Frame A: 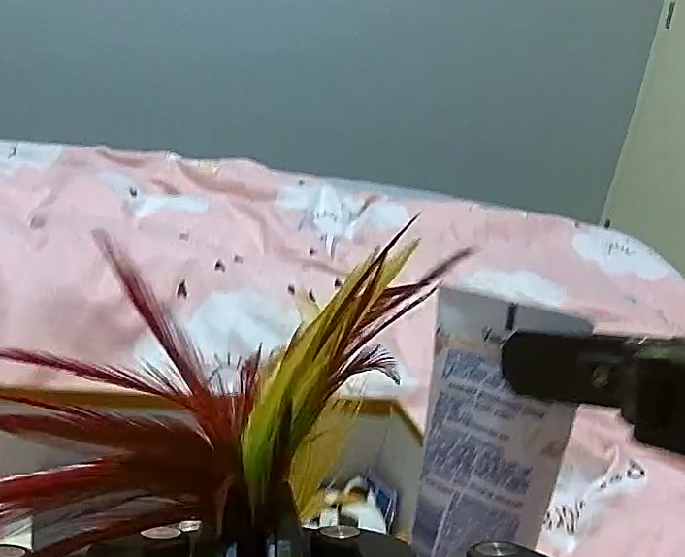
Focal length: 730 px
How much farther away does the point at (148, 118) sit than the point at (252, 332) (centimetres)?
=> Approx. 145 cm
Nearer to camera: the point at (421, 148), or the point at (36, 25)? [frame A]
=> The point at (36, 25)
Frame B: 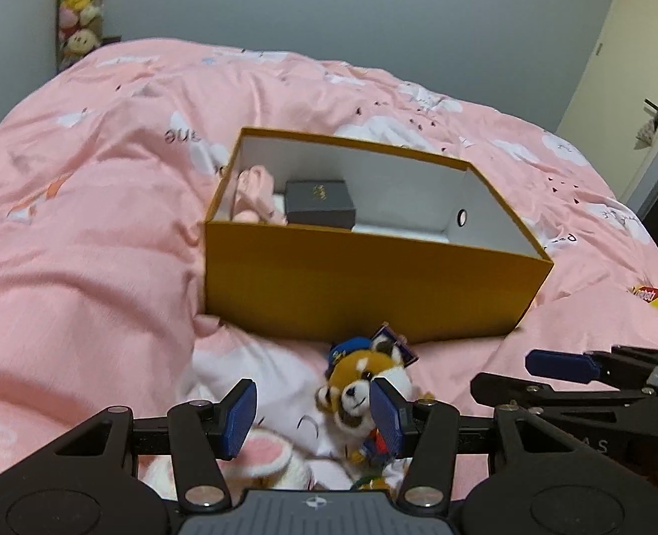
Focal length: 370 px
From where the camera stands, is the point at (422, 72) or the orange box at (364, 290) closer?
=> The orange box at (364, 290)
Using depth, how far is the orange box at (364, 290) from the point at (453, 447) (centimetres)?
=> Approx. 22 cm
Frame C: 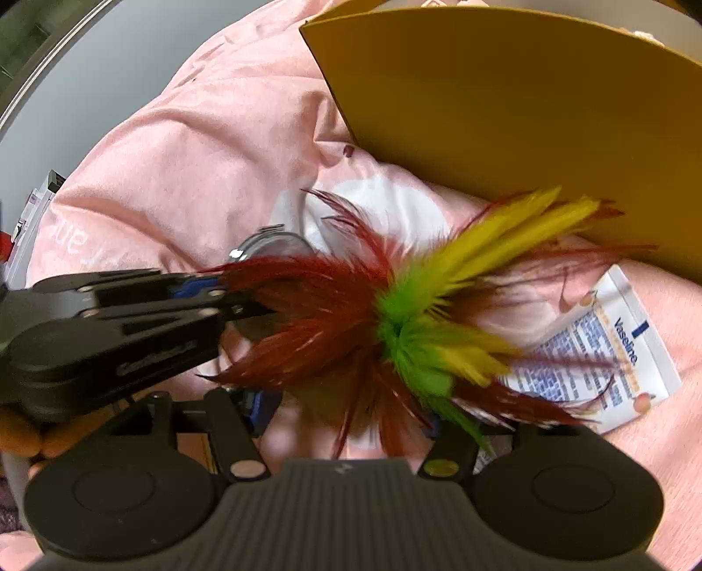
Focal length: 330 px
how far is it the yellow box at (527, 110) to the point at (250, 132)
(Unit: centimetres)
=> Approx. 16 cm
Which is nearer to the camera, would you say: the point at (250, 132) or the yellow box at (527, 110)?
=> The yellow box at (527, 110)
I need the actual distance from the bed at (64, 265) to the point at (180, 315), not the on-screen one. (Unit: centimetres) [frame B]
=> Approx. 9 cm
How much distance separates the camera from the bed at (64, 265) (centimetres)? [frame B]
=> Approx. 19 cm
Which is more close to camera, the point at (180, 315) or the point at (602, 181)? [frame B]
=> The point at (180, 315)
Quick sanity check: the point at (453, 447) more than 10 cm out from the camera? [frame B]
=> Nope
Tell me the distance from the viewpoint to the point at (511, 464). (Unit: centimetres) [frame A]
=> Approx. 20 cm
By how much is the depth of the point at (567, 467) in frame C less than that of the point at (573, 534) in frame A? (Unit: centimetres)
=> 49 cm
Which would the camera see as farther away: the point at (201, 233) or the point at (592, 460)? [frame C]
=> The point at (201, 233)
